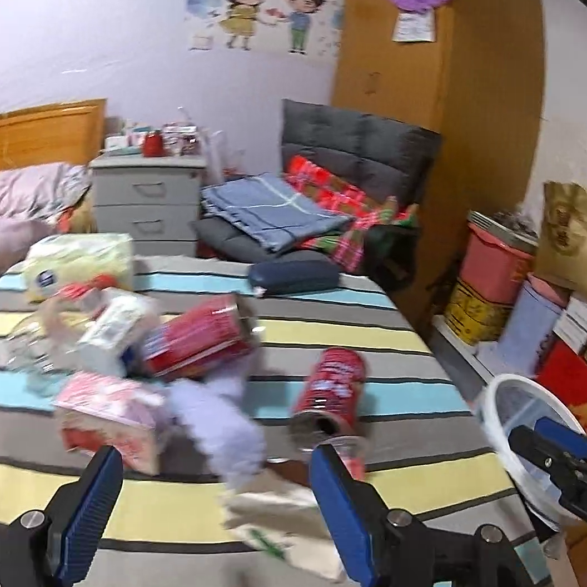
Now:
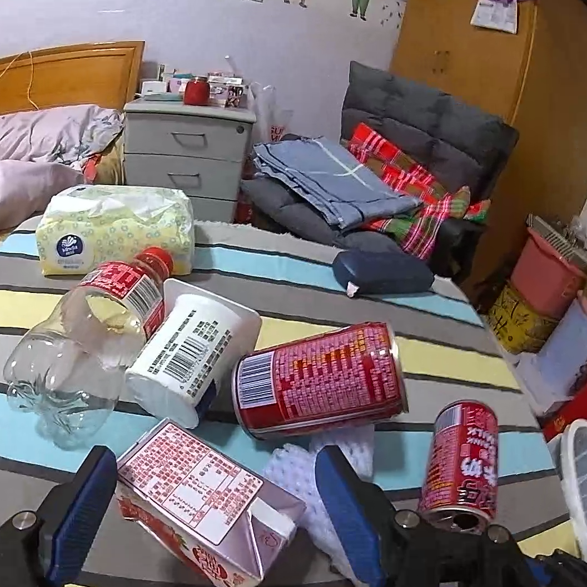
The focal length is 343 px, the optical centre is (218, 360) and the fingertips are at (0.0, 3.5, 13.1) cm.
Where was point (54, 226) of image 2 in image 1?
[34, 266]
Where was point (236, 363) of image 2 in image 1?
[147, 334]
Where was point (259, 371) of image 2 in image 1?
[157, 334]
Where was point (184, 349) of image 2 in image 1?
[112, 326]
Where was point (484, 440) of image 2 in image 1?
[339, 369]
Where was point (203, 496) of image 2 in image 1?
[106, 397]
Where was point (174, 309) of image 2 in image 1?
[110, 306]
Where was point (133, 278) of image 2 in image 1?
[84, 290]
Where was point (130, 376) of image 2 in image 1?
[80, 345]
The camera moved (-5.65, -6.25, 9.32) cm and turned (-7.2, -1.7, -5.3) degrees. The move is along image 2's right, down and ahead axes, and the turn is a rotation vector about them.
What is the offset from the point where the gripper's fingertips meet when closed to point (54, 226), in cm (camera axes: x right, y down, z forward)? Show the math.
Same point in image 1: (34, 266)
Lens distortion: too large to triangulate
Estimated depth ≈ 23.5 cm
Right of the camera ≈ -13.1 cm
Down from the camera ≈ -10.7 cm
Offset = (right, down, depth) − fingertips = (-13.1, -10.7, 23.5) − (0.0, 3.5, 13.1) = (-13.1, -14.2, 10.4) cm
Between the fingers? no
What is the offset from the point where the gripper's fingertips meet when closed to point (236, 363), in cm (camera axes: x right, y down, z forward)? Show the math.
Same point in image 1: (147, 334)
Lens distortion: small
With the camera's turn undone = (147, 334) rotated by (7.2, 1.7, 5.3) degrees = (161, 284)
Disparity in y = 284 − 363 = -79 px
Pixels from centre = 284 − 360 = -76 px
Depth = (focal length × move down − pixels from centre × move ahead) / disparity = (343 × (-6.25) − (-76) × 9.32) / (-79) = (-2143.75 − (-708.32)) / (-79) = -1435.43 / (-79) = 18.2 cm
Right of the camera = (x − centre x) × depth / focal length = (236 − 218) × 18.2 / 343 = 1.0 cm
Down from the camera = (y − centre y) × depth / focal length = (363 − 360) × 18.2 / 343 = 0.2 cm
Offset = (right, down, depth) − fingertips = (1.0, 0.2, 18.2) − (0.0, 3.5, 13.1) = (1.0, -3.3, 5.1) cm
Between the fingers? no
